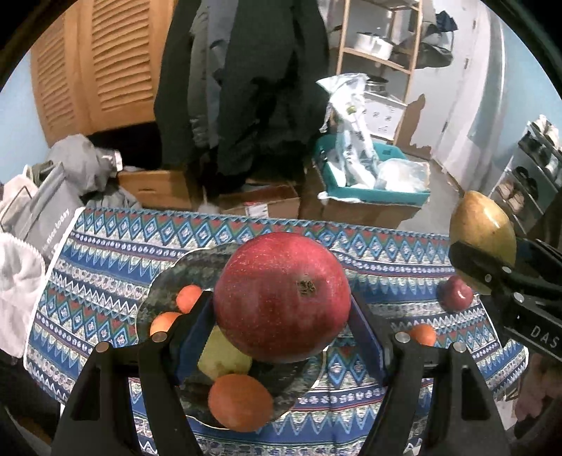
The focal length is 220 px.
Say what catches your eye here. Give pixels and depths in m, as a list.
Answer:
- dark plate (168, 280): 0.273 m
- red apple (282, 296): 0.083 m

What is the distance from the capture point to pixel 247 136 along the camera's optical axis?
1.636ft

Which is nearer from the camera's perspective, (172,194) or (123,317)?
(123,317)

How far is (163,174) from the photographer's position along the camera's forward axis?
69.1 cm

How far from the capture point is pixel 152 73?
402mm

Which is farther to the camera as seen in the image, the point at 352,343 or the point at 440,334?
the point at 440,334

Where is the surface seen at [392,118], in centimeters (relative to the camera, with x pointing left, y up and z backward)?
(-42.2, 44.1, -63.4)

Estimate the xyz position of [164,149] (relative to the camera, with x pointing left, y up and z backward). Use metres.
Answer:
(0.330, 0.251, -0.520)

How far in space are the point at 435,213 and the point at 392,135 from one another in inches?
27.80

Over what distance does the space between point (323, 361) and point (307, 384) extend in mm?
36

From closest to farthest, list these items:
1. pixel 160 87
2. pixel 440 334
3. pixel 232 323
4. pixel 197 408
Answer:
pixel 232 323 < pixel 197 408 < pixel 440 334 < pixel 160 87

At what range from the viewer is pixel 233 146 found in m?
0.493

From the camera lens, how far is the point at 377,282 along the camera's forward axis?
327 mm

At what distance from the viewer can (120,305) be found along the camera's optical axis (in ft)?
0.875

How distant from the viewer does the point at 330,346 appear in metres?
0.238

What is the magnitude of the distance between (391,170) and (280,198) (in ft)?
1.266

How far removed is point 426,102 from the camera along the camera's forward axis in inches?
45.87

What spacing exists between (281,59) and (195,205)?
2.129ft
